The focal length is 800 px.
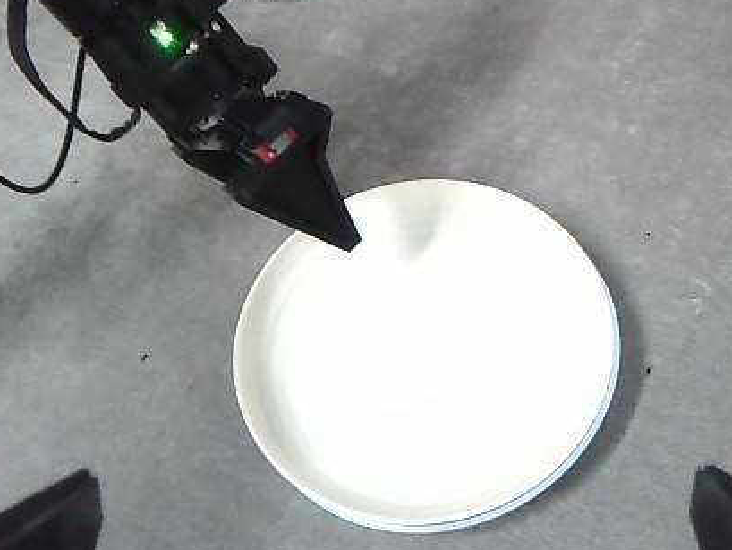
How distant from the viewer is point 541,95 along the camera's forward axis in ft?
1.760

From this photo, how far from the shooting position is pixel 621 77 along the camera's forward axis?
1.727 ft

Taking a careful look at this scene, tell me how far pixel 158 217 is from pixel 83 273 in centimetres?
6.2

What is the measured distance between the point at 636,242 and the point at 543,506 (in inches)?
6.40

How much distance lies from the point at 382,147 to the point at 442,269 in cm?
11.9

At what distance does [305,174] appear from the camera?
0.399m

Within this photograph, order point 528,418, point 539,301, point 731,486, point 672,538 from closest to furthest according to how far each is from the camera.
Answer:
point 731,486, point 672,538, point 528,418, point 539,301

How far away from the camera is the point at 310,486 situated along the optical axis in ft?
1.331

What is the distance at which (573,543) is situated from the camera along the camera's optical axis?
0.379 m

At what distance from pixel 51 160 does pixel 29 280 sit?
111mm

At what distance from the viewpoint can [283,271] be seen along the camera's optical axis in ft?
1.615

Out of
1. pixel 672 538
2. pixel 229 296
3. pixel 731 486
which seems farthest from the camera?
pixel 229 296

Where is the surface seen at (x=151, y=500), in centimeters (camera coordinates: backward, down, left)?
(-45.0, 12.5, 11.9)

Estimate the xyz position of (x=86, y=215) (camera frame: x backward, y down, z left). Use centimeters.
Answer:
(-58.6, -4.2, 19.9)

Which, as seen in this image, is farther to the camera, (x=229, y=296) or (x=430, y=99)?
(x=430, y=99)

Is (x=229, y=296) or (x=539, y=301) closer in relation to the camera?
(x=539, y=301)

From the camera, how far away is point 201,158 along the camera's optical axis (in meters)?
0.392

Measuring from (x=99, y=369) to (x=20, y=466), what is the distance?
0.071 meters

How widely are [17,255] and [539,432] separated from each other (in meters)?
0.390

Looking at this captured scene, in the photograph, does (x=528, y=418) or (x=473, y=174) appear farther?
(x=473, y=174)

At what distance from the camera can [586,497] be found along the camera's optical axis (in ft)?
1.276

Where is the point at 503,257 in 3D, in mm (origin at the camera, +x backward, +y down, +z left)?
(-462, -10, -79)

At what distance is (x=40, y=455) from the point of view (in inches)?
19.08
